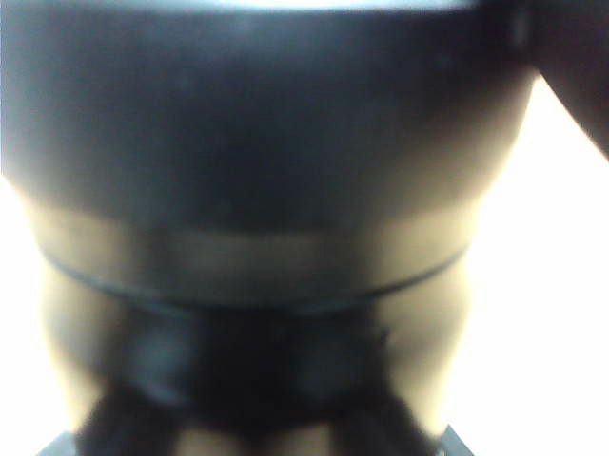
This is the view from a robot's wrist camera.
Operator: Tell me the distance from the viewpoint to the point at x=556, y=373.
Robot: 25.8 cm.
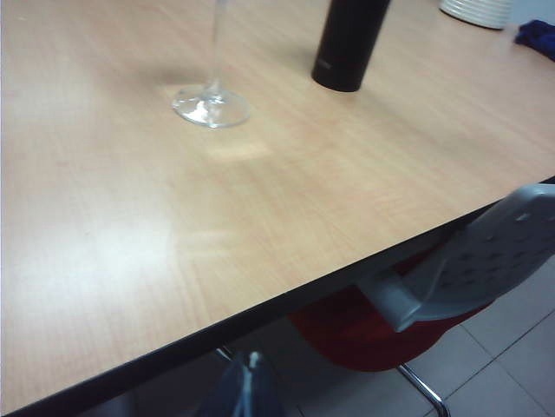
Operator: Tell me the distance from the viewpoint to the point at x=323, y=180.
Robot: 33.2 cm.
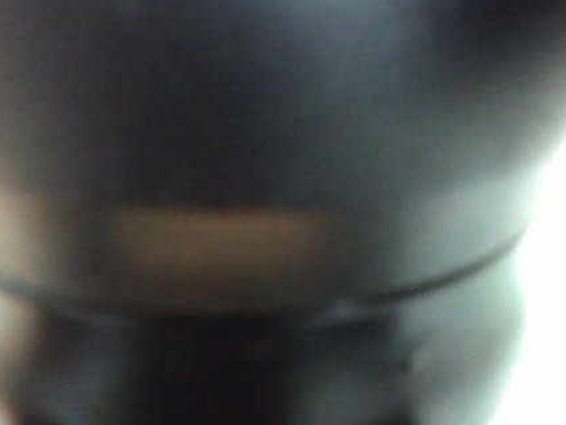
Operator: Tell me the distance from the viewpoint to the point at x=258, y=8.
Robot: 8.1 cm.
